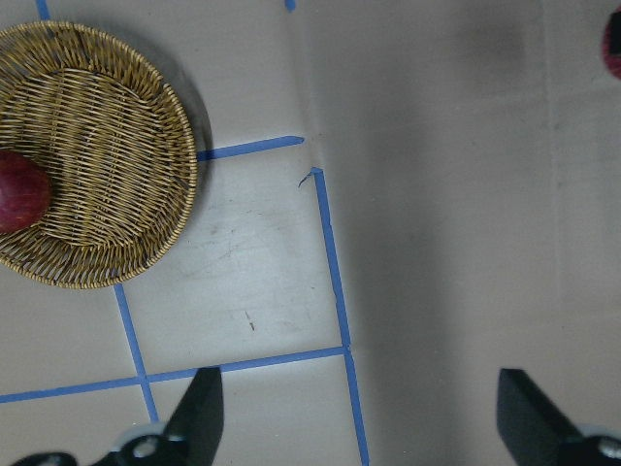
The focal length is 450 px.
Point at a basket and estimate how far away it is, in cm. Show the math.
Position in the image: (89, 109)
Opposite edges: (98, 31), (98, 286)
Size in pixels = 286 - 31 = 255 px
Physical size ≈ 23.7 cm
Distance from the camera = focal length · physical size / size in pixels = 450 · 23.7 / 255 = 41.8 cm
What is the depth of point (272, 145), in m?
0.452
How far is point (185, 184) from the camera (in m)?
0.434
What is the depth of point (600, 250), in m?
0.482
